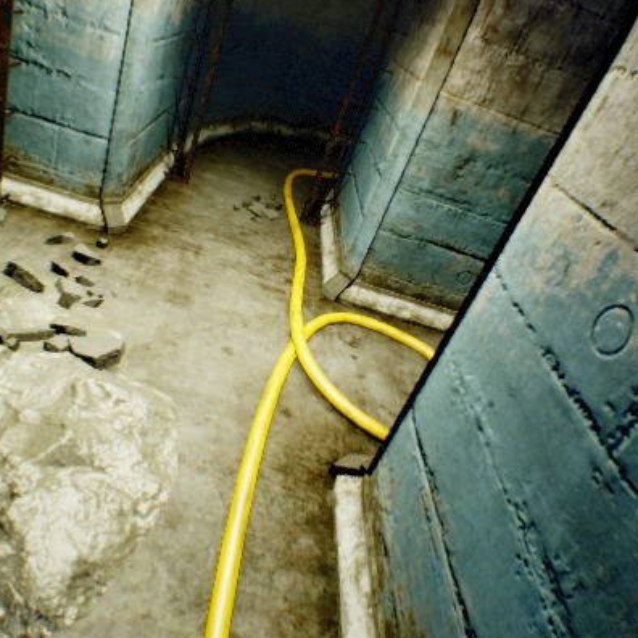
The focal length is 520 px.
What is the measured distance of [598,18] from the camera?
2.91m

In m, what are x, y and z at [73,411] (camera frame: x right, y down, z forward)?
(-0.98, 0.36, 2.05)

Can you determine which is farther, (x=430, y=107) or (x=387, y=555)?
(x=430, y=107)

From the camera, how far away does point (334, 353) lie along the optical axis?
3.30m

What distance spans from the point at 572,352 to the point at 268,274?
2771mm

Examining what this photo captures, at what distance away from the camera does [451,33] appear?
9.81 feet

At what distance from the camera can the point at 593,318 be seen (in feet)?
4.02

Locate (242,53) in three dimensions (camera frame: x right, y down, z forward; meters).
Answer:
(-0.92, -3.19, 5.87)

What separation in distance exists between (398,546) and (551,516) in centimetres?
78

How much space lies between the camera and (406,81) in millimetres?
3571

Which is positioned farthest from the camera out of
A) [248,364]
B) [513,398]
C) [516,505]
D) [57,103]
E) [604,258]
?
[57,103]

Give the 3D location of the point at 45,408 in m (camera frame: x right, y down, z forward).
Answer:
(-1.07, 0.34, 2.02)

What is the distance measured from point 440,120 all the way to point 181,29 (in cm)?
215

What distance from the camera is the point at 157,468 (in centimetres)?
214

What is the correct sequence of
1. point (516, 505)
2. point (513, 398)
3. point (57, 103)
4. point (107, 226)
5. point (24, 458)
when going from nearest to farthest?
point (516, 505)
point (513, 398)
point (24, 458)
point (57, 103)
point (107, 226)

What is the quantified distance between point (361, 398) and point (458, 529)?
1.50m

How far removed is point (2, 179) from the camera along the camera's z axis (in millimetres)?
3062

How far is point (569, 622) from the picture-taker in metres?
1.09

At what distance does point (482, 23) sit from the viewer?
115 inches

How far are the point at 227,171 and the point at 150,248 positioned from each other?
2.10m

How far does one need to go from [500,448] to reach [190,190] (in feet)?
12.7

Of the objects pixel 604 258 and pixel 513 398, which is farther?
pixel 513 398

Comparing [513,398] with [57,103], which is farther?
[57,103]
